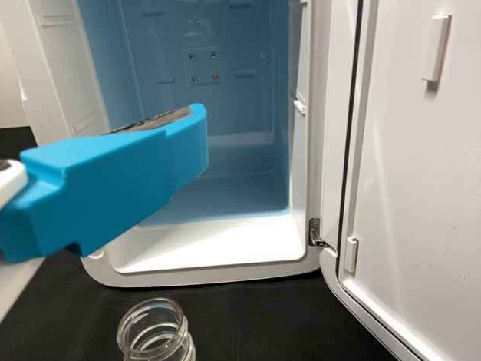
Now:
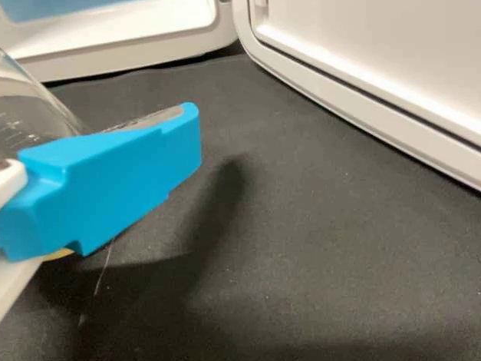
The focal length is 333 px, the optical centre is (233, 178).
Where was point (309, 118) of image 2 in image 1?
out of view
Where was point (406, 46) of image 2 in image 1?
out of view
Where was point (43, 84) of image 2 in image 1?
[154, 286]
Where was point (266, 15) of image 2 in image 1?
[352, 275]
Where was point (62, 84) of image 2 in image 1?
[170, 288]
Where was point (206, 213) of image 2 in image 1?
out of view
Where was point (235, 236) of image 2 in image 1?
out of view
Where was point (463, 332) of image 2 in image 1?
out of view
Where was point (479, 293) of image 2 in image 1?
out of view
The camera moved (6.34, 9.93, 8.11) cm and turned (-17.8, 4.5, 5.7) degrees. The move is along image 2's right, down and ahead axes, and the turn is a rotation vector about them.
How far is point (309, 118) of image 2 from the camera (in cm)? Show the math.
In image 1: out of view, so can't triangulate
Estimated depth ≈ 23.8 cm
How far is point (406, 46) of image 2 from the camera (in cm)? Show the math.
In image 1: out of view, so can't triangulate
Estimated depth ≈ 16.5 cm
